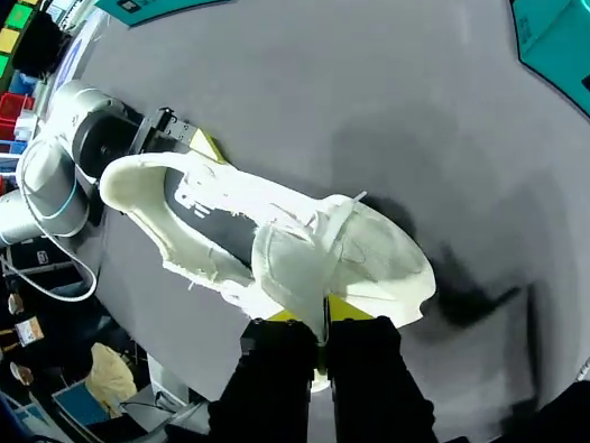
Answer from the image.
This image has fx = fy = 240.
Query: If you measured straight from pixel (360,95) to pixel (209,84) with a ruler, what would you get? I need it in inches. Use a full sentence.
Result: The distance from pixel (360,95) to pixel (209,84) is 7 inches.
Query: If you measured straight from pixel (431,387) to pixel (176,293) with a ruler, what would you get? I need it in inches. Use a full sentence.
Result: The distance from pixel (431,387) to pixel (176,293) is 14 inches.
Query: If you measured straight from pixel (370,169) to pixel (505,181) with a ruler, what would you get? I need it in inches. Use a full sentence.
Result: The distance from pixel (370,169) to pixel (505,181) is 6 inches.
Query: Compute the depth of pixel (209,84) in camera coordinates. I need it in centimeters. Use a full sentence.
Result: The range from the camera to pixel (209,84) is 25 centimeters.
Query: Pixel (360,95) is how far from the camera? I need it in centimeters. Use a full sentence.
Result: The camera sees pixel (360,95) at a depth of 20 centimeters.
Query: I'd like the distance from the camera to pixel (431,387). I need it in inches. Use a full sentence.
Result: Pixel (431,387) has a depth from the camera of 8 inches.
